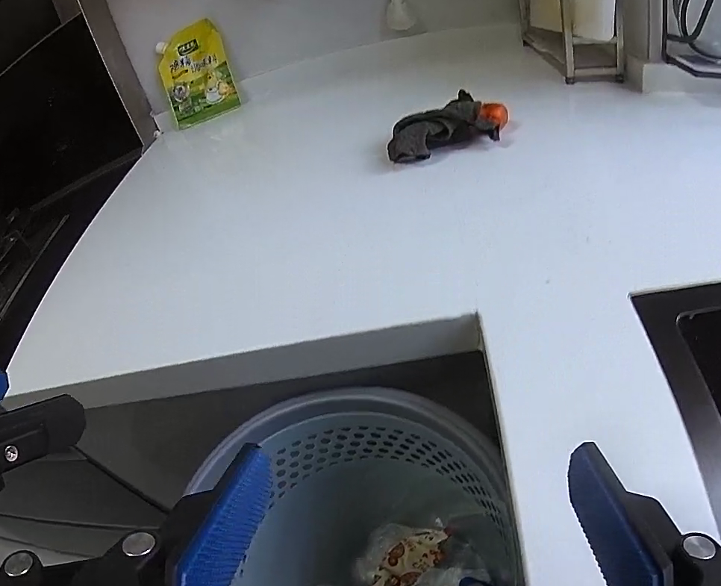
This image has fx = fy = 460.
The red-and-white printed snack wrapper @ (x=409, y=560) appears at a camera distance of 42 cm.
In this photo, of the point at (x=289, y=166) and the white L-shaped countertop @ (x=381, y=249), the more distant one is the point at (x=289, y=166).
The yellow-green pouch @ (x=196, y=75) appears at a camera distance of 70 cm.
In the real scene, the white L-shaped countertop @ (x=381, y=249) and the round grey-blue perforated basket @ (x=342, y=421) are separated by 13 cm, point to point.
